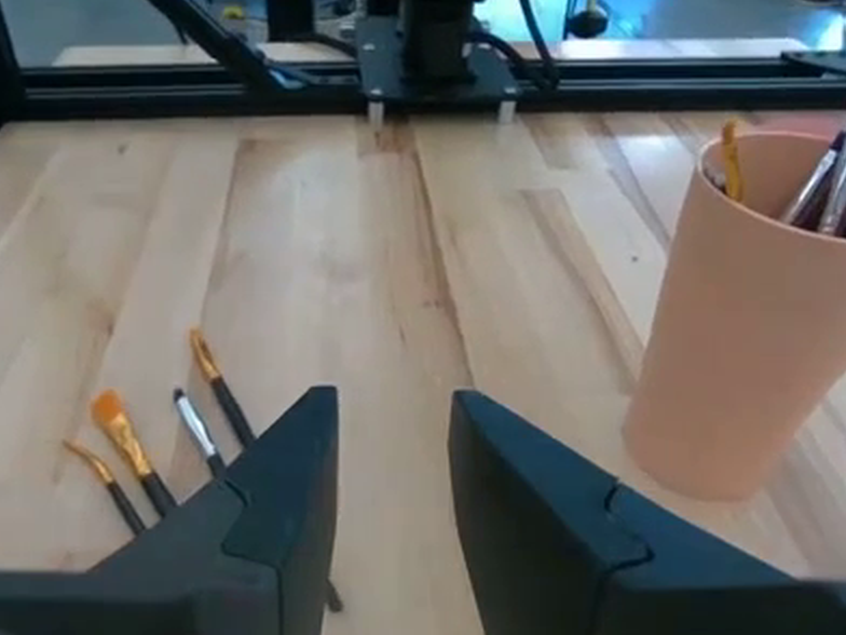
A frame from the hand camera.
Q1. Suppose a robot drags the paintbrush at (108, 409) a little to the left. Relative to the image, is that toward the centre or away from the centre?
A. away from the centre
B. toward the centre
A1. A

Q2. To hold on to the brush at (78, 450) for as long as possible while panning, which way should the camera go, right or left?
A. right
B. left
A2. B

